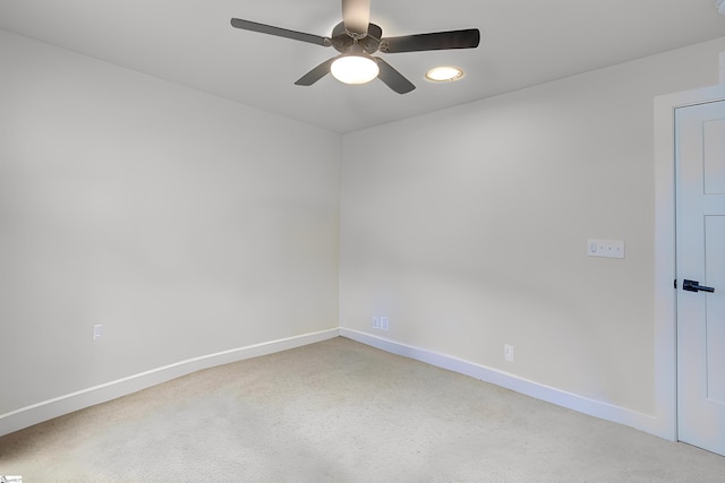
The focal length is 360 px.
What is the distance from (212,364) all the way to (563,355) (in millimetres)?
2977

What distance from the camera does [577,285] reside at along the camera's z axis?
265cm

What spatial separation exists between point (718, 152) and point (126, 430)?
4015 millimetres

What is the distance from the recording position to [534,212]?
2.88 m

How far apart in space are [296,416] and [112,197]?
2117 millimetres

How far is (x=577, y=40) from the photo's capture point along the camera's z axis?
2189 millimetres

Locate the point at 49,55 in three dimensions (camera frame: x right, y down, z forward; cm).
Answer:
(-210, -125, 240)

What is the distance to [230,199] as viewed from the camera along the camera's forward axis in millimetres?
3408

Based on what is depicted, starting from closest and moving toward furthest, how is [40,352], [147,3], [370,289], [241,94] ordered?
[147,3]
[40,352]
[241,94]
[370,289]

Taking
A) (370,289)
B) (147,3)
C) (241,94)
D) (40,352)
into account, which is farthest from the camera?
(370,289)

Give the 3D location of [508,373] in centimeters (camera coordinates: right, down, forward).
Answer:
(122, 111, 299)

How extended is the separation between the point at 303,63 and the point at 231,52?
48 cm

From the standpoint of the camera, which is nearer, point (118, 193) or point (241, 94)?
point (118, 193)

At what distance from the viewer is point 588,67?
253cm

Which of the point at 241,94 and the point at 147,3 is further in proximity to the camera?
the point at 241,94

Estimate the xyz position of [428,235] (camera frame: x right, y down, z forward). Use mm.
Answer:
(663, -57, 3580)

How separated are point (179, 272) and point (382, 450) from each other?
219cm

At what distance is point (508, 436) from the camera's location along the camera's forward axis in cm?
228

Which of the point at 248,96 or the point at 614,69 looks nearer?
the point at 614,69

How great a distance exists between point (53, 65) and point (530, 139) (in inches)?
138

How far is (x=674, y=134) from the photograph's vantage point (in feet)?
7.47

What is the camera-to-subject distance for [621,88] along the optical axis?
8.09 ft

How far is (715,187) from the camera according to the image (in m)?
2.15
